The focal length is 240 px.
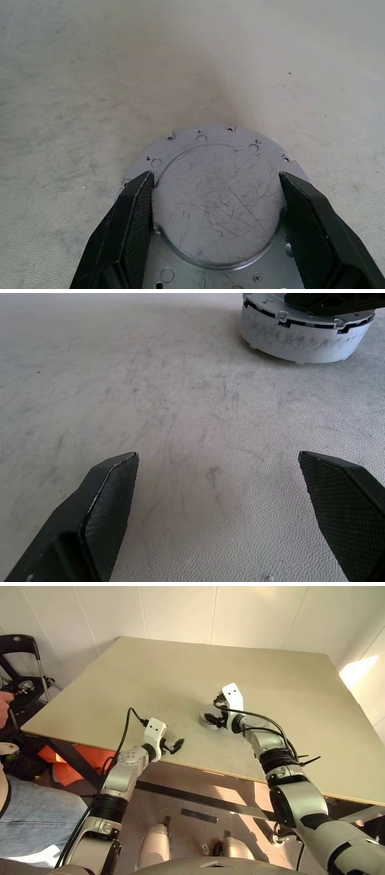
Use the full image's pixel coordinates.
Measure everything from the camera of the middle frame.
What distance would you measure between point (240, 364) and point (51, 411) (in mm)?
126

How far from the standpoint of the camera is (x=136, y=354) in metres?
0.174

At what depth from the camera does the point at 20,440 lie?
0.118 metres

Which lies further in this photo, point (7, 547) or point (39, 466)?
point (39, 466)

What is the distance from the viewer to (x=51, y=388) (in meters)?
0.147

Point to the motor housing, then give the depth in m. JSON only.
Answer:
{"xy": [301, 345], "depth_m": 0.156}

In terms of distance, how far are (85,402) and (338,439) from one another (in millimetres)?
142

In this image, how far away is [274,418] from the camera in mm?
134

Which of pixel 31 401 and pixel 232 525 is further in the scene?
pixel 31 401

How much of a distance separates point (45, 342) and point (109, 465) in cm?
15.7

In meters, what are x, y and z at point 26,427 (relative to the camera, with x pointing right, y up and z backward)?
(-0.089, 0.006, -0.125)

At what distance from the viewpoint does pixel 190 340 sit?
18.9cm

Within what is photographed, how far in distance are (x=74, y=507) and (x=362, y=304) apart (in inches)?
7.10

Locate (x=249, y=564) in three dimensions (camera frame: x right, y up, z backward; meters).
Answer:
(0.020, -0.045, -0.084)

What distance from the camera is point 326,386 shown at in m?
0.155

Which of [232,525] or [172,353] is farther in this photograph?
[172,353]

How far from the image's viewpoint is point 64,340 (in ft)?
0.606

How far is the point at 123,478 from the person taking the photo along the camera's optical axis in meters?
0.087
